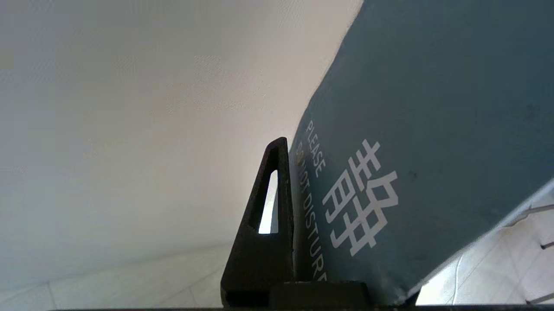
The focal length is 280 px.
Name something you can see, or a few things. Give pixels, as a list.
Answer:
- sign (415, 129)

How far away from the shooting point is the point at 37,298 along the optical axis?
0.766m

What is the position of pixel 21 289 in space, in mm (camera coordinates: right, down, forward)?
(-690, 345, 763)

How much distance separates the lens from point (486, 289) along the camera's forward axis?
1369mm

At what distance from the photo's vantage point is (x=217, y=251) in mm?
980

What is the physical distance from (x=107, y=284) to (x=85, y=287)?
0.055m

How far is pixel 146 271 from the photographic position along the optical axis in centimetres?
87.9

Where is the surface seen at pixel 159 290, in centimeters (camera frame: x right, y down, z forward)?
(-36.5, 39.7, 87.2)

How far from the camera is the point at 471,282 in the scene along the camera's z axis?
52.99 inches

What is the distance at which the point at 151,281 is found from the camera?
0.871 metres

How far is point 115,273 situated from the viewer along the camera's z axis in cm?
84.9

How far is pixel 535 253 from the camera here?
5.264 ft
